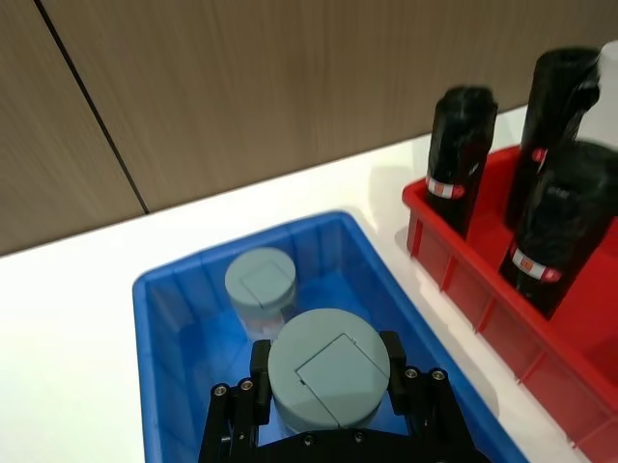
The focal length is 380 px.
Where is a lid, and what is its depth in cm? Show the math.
Pixel: (329, 366)
Edge pixels: (270, 374), (389, 363)
Apparent size = sqrt((389 - 270)**2 + (374 - 363)**2) = 120 px
Real size ~ 5.0 cm
Distance from the camera = focal length * real size / apparent size = 380 * 5.0 / 120 = 15.8 cm
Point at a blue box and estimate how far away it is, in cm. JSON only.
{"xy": [194, 346], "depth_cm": 30.7}
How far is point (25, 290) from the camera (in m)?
0.372
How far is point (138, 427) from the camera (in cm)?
27.1
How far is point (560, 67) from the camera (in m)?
0.276
